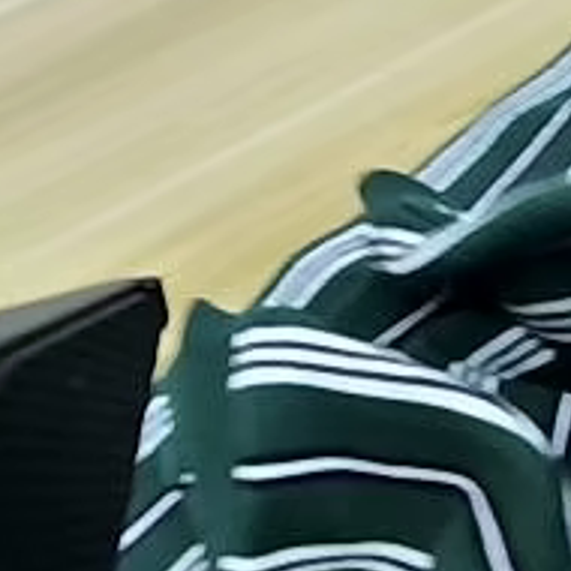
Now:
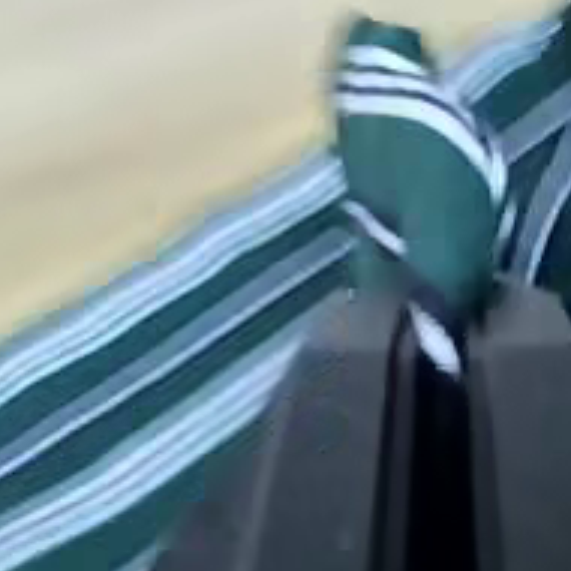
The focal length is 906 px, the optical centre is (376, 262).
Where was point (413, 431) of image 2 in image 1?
on the gripper
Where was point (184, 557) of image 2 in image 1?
on the gripper
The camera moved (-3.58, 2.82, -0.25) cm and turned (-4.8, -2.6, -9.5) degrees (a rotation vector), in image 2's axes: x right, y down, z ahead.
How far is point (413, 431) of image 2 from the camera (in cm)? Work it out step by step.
In image 1: it moves with the camera, so can't triangulate
Depth: about 6.8 cm
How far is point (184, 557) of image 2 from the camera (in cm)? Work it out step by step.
In image 1: it moves with the camera, so can't triangulate
Depth: about 6.4 cm
